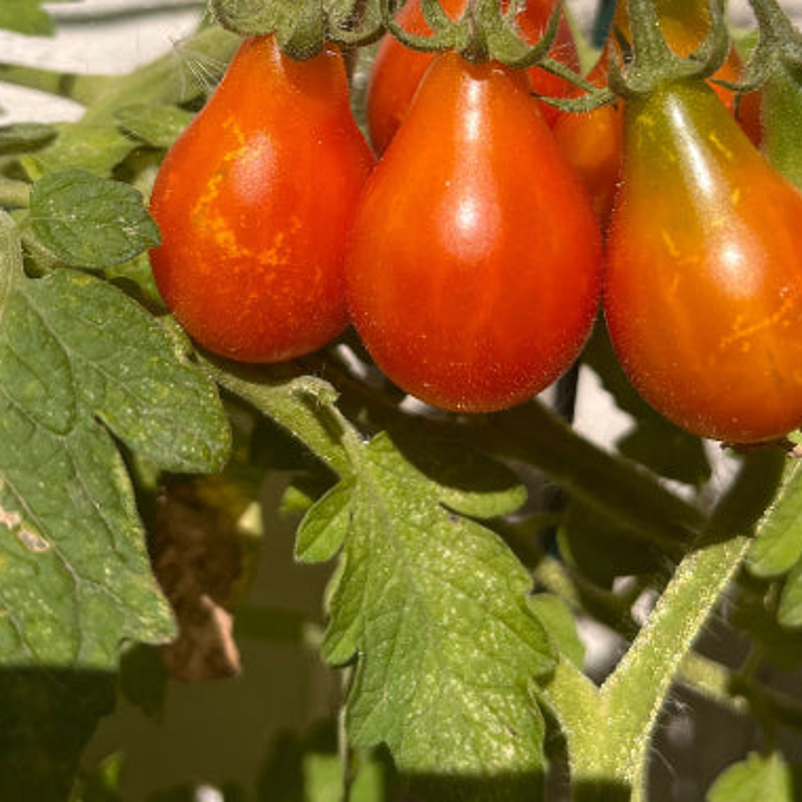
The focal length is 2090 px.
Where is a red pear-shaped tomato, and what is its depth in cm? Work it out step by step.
Location: (722, 277)
Edges: (659, 91), (773, 437)
Apparent span = √((773 - 659)² + (437 - 91)²) = 364 px
True span ≈ 4.7 cm
Distance from the camera = focal length × true span / apparent span = 2090 × 4.7 / 364 = 27.0 cm
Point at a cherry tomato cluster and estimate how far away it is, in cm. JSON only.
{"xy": [530, 218], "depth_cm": 26.8}
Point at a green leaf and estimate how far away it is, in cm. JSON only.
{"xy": [7, 509], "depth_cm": 27.4}
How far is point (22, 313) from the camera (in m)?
0.285
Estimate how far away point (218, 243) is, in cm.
28.3
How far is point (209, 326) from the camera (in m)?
0.289
